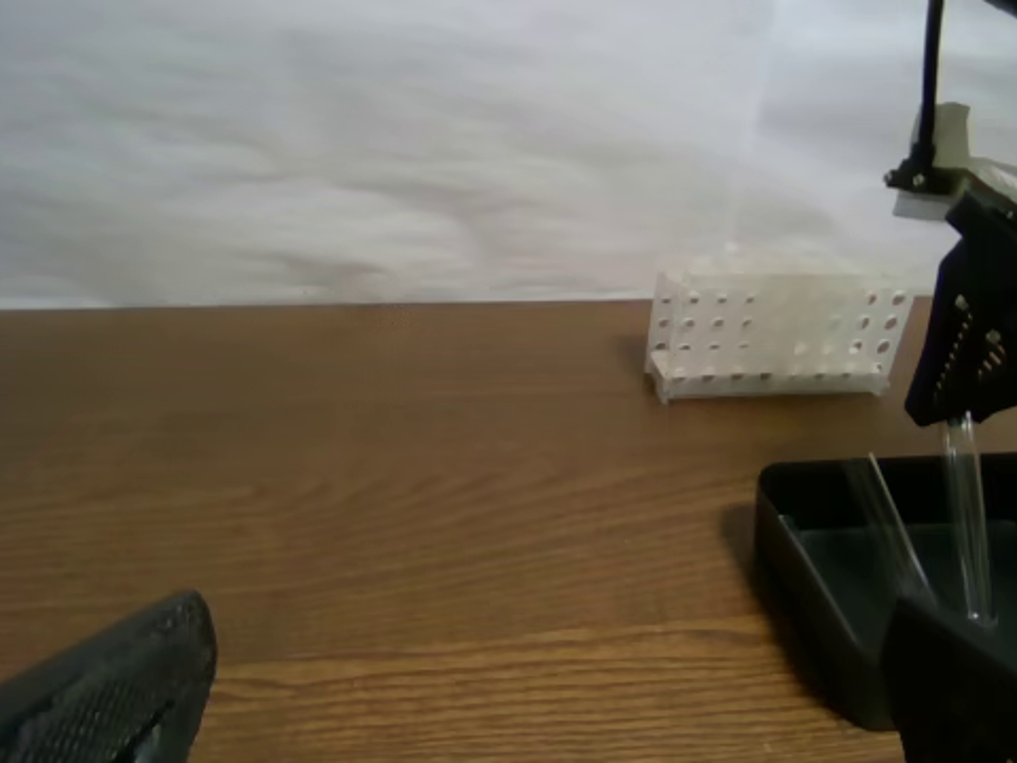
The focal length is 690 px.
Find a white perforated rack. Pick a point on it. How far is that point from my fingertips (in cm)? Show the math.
Where the fingertips would meet: pixel (544, 637), depth ≈ 9.6 cm
White perforated rack: pixel (757, 335), depth ≈ 48.7 cm
Ahead = object depth - fingertip depth = 48.7 - 9.6 = 39.1 cm
Right of the fingertips ≈ 15.2 cm
Down from the fingertips ≈ -6.9 cm
Distance = √(ahead² + right² + down²) = √(39.1² + 15.2² + (-6.9)²) = 42.5 cm
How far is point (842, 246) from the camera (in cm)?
66.6
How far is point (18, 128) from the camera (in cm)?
51.8
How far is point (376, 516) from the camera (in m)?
0.380
